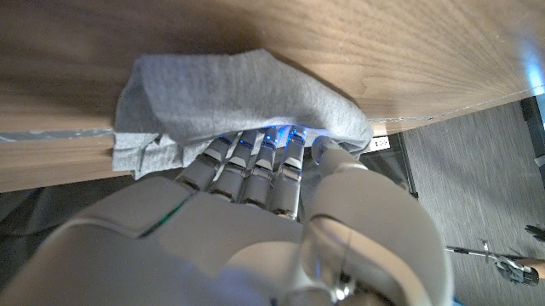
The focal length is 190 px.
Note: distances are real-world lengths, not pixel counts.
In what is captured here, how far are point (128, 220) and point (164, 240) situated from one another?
0.013 metres

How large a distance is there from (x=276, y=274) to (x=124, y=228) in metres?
0.046

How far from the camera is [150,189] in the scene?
0.222 ft

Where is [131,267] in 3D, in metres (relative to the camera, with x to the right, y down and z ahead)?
(-0.036, 0.027, 0.049)

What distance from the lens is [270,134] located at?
0.130 m

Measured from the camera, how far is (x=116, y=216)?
57 millimetres

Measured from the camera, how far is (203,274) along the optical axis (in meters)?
0.053

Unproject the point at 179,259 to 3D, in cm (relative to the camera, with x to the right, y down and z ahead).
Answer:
(-2.6, 2.7, 5.4)

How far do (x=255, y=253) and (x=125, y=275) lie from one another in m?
0.034

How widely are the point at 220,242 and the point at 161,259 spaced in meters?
0.016

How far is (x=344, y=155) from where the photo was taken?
0.093 metres

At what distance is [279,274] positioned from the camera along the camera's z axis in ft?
0.177

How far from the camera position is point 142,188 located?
0.221ft

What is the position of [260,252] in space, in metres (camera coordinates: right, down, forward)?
(-0.003, 0.027, 0.058)

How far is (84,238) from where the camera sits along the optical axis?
0.167 feet

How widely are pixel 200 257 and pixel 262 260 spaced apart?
18 millimetres

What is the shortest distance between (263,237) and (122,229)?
42mm

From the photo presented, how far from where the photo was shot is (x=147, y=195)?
0.215 ft
